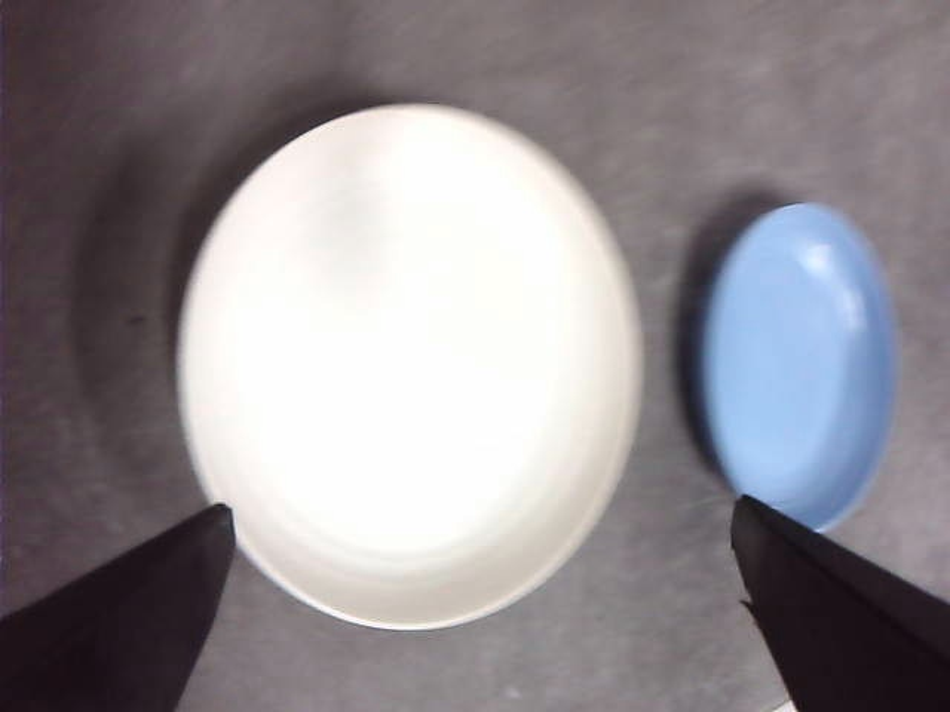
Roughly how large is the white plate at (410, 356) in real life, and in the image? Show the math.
Physical size: about 19.5 cm
Edges: (409, 106), (409, 628)
Size in pixels = 628 - 106 = 522 px
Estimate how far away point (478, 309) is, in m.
0.30
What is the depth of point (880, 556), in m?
0.51
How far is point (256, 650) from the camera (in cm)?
24.6
